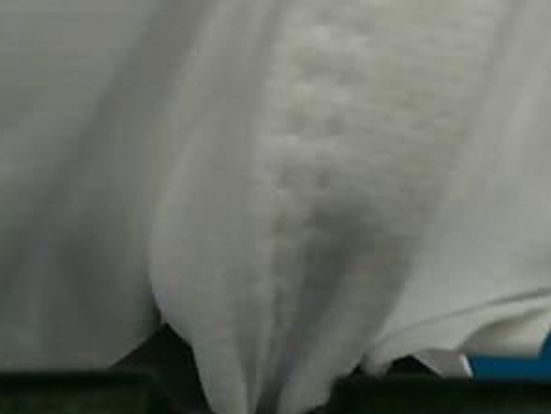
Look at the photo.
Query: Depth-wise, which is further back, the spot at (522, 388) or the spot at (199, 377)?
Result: The spot at (199, 377)
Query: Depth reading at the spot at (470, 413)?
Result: 3.3 centimetres
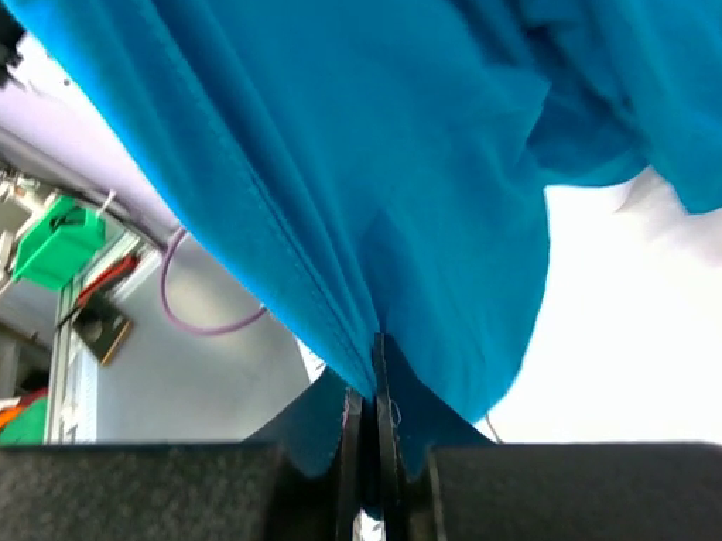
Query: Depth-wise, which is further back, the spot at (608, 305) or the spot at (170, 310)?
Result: The spot at (170, 310)
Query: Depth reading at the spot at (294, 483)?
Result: 4.1 centimetres
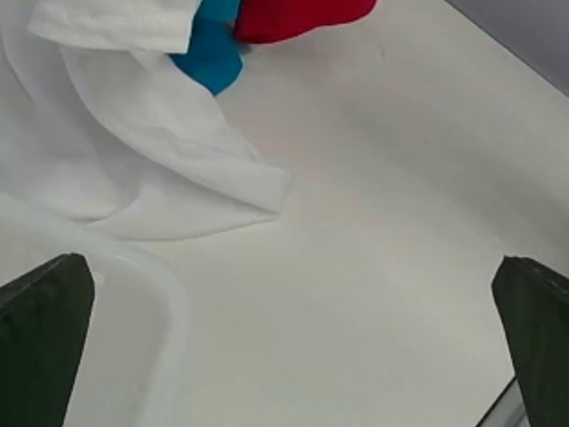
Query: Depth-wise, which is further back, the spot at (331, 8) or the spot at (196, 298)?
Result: The spot at (331, 8)
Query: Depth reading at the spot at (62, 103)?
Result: 53.8 centimetres
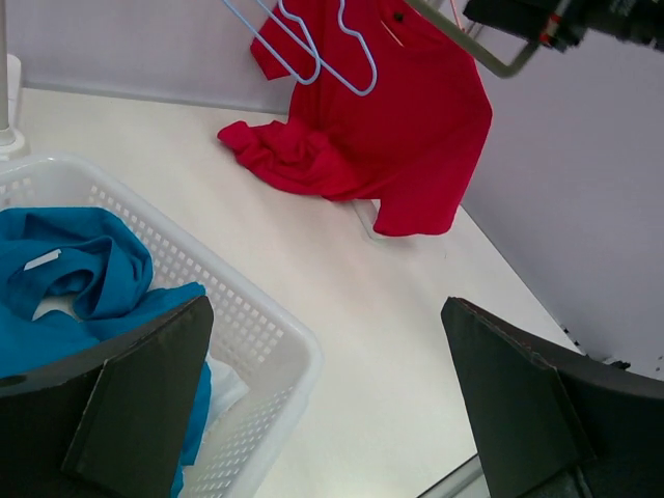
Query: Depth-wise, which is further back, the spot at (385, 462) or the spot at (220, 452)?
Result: The spot at (385, 462)
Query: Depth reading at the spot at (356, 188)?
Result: 71.2 centimetres
